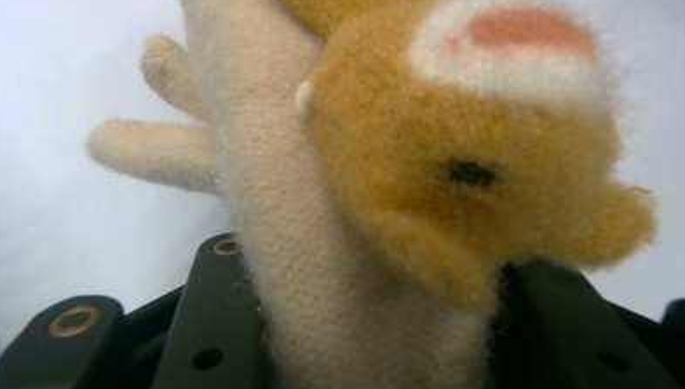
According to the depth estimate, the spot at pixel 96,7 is 8.4 in from the camera.
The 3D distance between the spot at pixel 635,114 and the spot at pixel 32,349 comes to 9.8 in.
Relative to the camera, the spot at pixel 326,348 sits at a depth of 2.5 in.
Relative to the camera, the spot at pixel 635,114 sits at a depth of 7.7 in.
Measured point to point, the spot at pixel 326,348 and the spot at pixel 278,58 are 2.1 in apart.
